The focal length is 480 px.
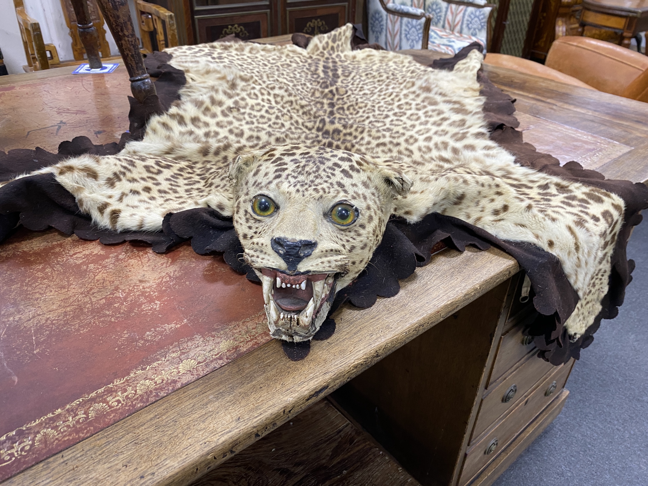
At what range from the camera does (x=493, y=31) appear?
3742mm

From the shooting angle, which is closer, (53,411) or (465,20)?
(53,411)

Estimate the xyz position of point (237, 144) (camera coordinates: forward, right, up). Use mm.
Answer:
(995, -179, 203)

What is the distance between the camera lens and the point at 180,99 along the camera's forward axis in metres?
1.03

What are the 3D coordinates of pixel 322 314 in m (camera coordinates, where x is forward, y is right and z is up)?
(0.64, 0.00, -0.10)

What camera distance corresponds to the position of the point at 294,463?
1.27 meters

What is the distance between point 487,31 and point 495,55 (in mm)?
466

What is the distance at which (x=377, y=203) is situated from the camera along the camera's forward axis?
0.69 metres

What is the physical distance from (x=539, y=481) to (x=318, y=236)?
117 centimetres

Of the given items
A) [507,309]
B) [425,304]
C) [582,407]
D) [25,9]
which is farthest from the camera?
[25,9]

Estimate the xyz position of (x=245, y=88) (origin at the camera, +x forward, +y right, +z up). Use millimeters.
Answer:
(1099, -180, 354)

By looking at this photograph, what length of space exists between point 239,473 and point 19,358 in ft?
2.58

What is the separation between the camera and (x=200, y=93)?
1.05 metres

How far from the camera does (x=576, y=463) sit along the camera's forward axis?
1.39m

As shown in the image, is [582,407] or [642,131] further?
[582,407]

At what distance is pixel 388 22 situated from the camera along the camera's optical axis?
9.84ft

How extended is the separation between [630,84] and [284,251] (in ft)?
6.10

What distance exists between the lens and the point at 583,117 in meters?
1.32

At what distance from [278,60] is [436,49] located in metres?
1.78

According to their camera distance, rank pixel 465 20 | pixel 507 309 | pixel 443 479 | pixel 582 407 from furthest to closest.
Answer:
pixel 465 20
pixel 582 407
pixel 443 479
pixel 507 309

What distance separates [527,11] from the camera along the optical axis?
3740 mm

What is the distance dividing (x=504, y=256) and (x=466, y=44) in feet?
7.06
